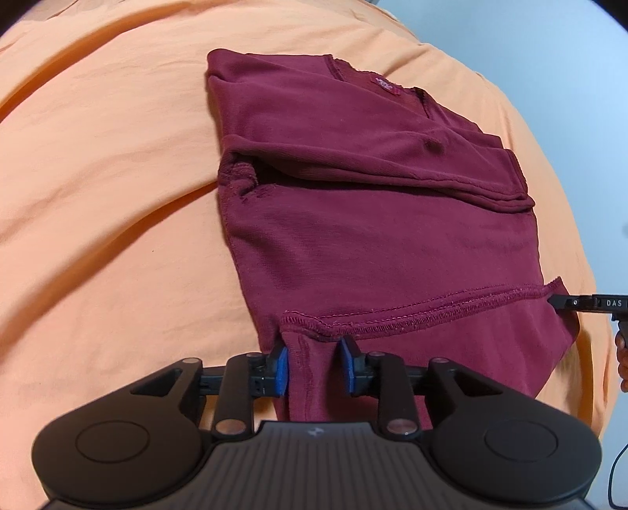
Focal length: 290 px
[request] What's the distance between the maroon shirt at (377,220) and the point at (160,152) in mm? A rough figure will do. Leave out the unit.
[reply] 161
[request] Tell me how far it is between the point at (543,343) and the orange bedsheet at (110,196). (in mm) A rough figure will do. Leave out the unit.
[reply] 374
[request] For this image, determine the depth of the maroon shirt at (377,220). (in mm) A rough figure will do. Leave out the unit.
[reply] 195
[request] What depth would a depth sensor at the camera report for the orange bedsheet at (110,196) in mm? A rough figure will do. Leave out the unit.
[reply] 140
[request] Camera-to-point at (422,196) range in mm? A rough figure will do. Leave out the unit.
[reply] 231
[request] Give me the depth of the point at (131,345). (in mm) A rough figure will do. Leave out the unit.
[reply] 126
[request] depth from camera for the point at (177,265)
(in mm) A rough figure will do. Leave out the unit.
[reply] 152
